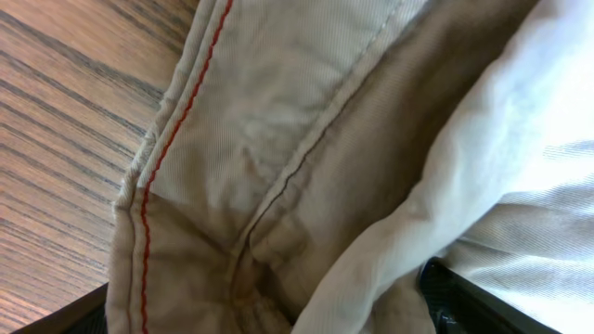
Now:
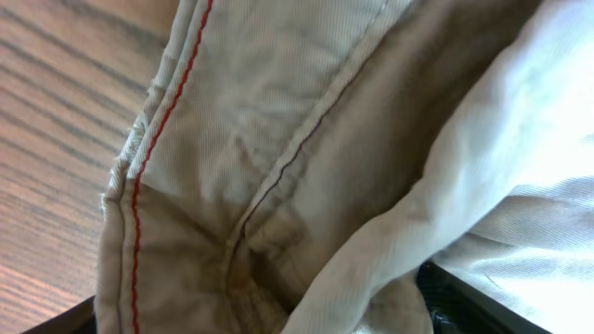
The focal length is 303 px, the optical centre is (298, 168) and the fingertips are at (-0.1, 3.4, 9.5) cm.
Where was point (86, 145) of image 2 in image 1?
[99, 185]
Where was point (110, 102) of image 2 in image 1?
[123, 148]
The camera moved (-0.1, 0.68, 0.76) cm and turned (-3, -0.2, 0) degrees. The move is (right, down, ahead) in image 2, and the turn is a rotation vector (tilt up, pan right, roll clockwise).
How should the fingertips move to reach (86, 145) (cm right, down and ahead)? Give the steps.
Same point in image 1: (99, 185)
Lens distortion: small
With the camera's turn undone = (99, 185) rotated by (3, 0.2, 0) degrees = (101, 169)
Shift in y = 169 - 145 = 24 px
Pixels from centre = 169 - 168 = 1 px
Depth = (focal length * move down - pixels from centre * move ahead) / shift = (303 * 0.68 - 1 * 0.76) / 24 = (206.04 - 0.76) / 24 = 205.28 / 24 = 8.6 cm
Right of the camera = (x - centre x) * depth / focal length = (86 - 298) * 8.6 / 303 = -6.0 cm
Down from the camera = (y - centre y) * depth / focal length = (145 - 168) * 8.6 / 303 = -0.7 cm
Offset = (right, down, depth) - fingertips = (-6.0, -0.7, 8.6) - (-0.1, 3.4, 9.5) = (-5.9, -4.1, -0.9) cm
If I closed now, would that point be between the fingertips? no
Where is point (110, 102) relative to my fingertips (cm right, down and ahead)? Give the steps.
Same point in image 1: (123, 148)
Lens distortion: small
With the camera's turn undone = (123, 148) rotated by (3, 0.2, 0) degrees = (124, 132)
Shift in y = 132 - 102 = 30 px
Pixels from centre = 132 - 168 = -36 px
Depth = (focal length * move down - pixels from centre * move ahead) / shift = (303 * 0.68 - (-36) * 0.76) / 30 = (206.04 - (-27.36)) / 30 = 233.4 / 30 = 7.8 cm
Right of the camera = (x - centre x) * depth / focal length = (110 - 298) * 7.8 / 303 = -4.8 cm
Down from the camera = (y - centre y) * depth / focal length = (102 - 168) * 7.8 / 303 = -1.7 cm
Offset = (right, down, depth) - fingertips = (-4.8, -1.7, 7.8) - (-0.1, 3.4, 9.5) = (-4.7, -5.1, -1.7) cm
If I closed now, would that point be between the fingertips? no
